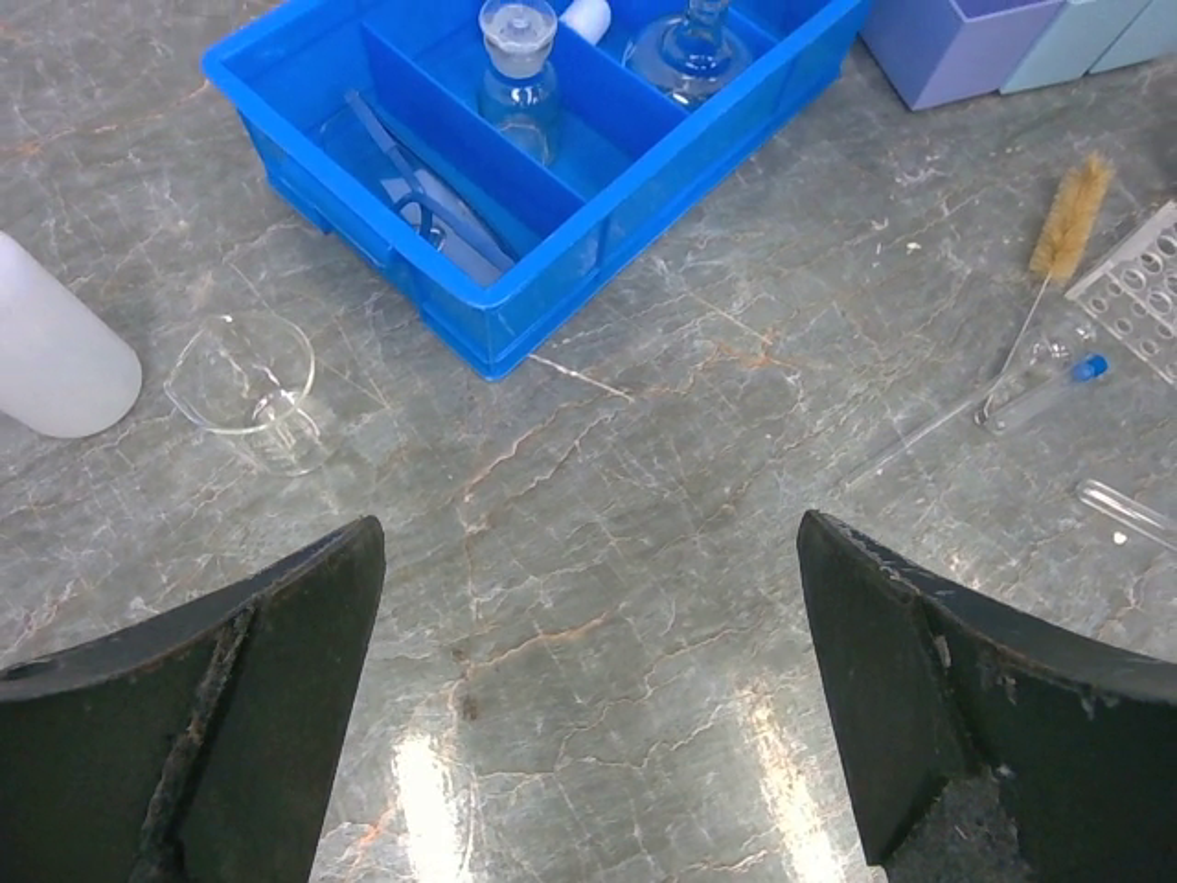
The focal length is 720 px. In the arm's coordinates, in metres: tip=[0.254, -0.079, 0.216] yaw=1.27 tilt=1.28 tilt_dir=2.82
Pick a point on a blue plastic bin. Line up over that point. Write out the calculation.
Blue plastic bin: at (333, 45)
Spot straight below the gripper: (560, 655)
Error right in the picture ≈ -0.131 m
Error up in the picture ≈ 0.306 m
Picture right, in the arm's axes = (cos(yaw), sin(yaw)) = (cos(1.27), sin(1.27)) = (0.296, 0.955)
Picture up, in the arm's axes = (-sin(yaw), cos(yaw)) = (-0.955, 0.296)
Move = error right × picture right + error up × picture up = -0.131 × (0.296, 0.955) + 0.306 × (-0.955, 0.296) = (-0.331, -0.035) m
New position = tip + move = (0.254, -0.079) + (-0.331, -0.035) = (-0.077, -0.114) m
Distance to move = √((-0.331)² + (-0.035)²) = 0.333 m
Already lined up (within 0.02 m)? 0.333 ≥ 0.02, so no
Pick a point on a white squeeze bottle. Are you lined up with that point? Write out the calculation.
White squeeze bottle: at (70, 378)
Spot straight below the gripper: (560, 655)
Error right in the picture ≈ -0.224 m
Error up in the picture ≈ 0.112 m
Picture right, in the arm's axes = (cos(yaw), sin(yaw)) = (cos(1.27), sin(1.27)) = (0.296, 0.955)
Picture up, in the arm's axes = (-sin(yaw), cos(yaw)) = (-0.955, 0.296)
Move = error right × picture right + error up × picture up = -0.224 × (0.296, 0.955) + 0.112 × (-0.955, 0.296) = (-0.173, -0.181) m
New position = tip + move = (0.254, -0.079) + (-0.173, -0.181) = (0.081, -0.260) m
Distance to move = √((-0.173)² + (-0.181)²) = 0.250 m
Lined up (within 0.02 m)? 0.250 ≥ 0.02, so no
